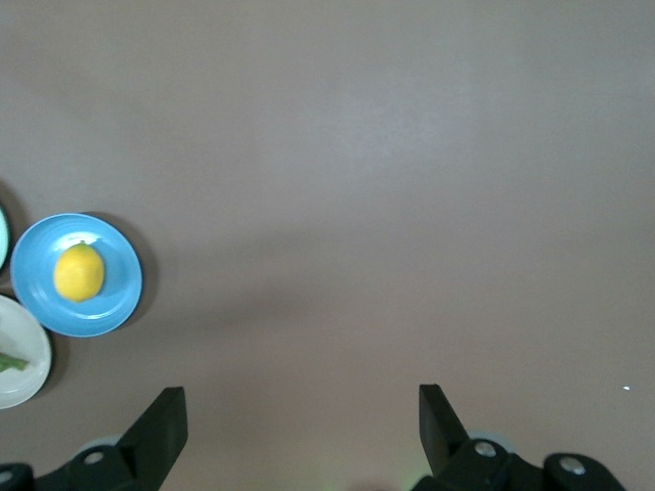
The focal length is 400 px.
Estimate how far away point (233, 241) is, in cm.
64.3
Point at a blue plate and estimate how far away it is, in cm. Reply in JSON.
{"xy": [114, 306], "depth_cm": 64.7}
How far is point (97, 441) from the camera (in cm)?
71.0
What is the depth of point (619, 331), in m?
0.672
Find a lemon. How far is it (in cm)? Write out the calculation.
Position in the image: (79, 273)
Edges: (67, 299), (92, 247)
Size in the image = sqrt((92 - 67)**2 + (299 - 247)**2) = 58 px
True size ~ 8.5 cm
Depth = focal length * true size / size in the image = 400 * 8.5 / 58 = 58.6 cm
